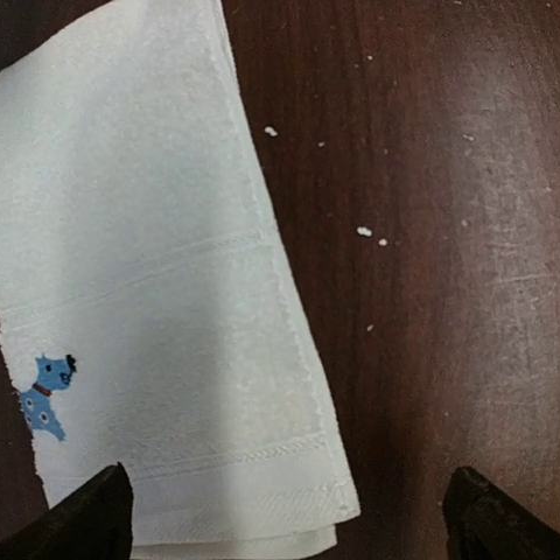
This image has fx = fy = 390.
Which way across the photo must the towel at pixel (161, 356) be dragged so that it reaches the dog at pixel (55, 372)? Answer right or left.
left
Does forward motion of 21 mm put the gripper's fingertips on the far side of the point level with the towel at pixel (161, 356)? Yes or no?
No.
